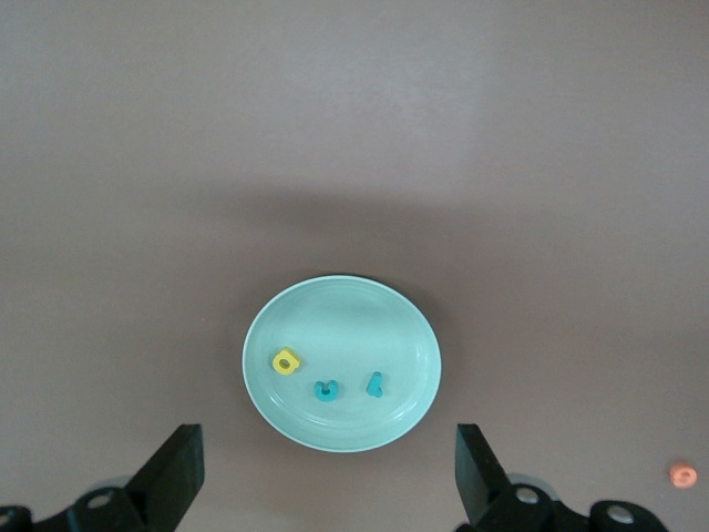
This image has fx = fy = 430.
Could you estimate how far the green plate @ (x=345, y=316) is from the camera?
0.433 m
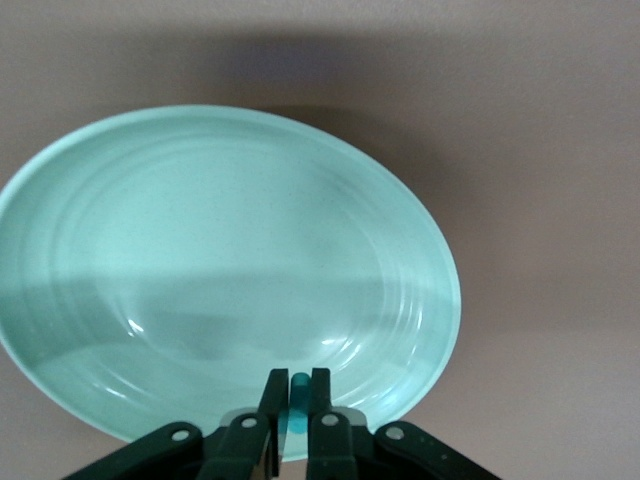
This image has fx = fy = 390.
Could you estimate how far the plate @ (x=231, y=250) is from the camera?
0.172 m
